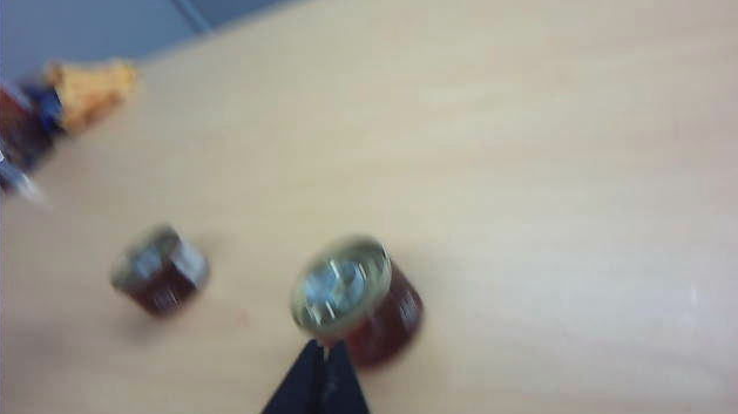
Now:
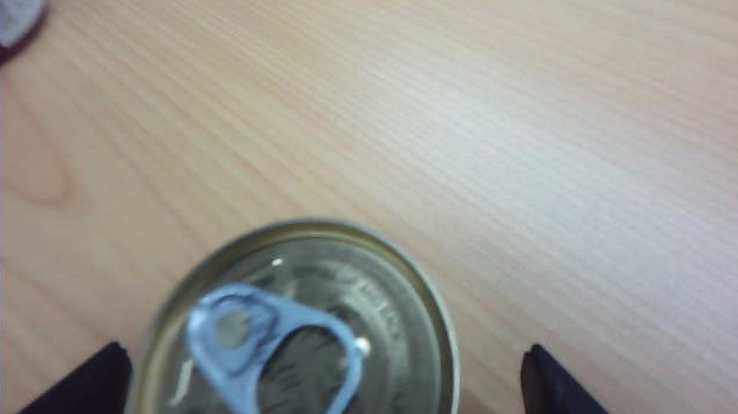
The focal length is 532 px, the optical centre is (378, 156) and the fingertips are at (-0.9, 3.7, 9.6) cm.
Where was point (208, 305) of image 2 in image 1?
[308, 278]
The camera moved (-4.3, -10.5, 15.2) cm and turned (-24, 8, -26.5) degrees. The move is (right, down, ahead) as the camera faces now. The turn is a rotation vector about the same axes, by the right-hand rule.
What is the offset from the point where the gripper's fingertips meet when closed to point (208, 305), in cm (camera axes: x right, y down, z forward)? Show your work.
In image 1: (308, 278)
Lens distortion: small
Corrected for the turn = (308, 278) rotated by (24, -8, 26.5) degrees = (234, -4)
Shift in y = -4 - 305 = -309 px
Pixels from centre = -4 - 156 = -160 px
Depth = (focal length * move down - pixels from centre * move ahead) / shift = (532 * (-10.5) - (-160) * 15.2) / (-309) = (-5586 - (-2432)) / (-309) = -3154 / (-309) = 10.2 cm
Right of the camera = (x - centre x) * depth / focal length = (208 - 378) * 10.2 / 532 = -3.3 cm
Down from the camera = (y - centre y) * depth / focal length = (305 - 156) * 10.2 / 532 = 2.9 cm
Offset = (right, down, depth) - fingertips = (-3.3, 2.9, 10.2) - (-0.9, 3.7, 9.6) = (-2.4, -0.8, 0.6) cm
Between the fingers? maybe
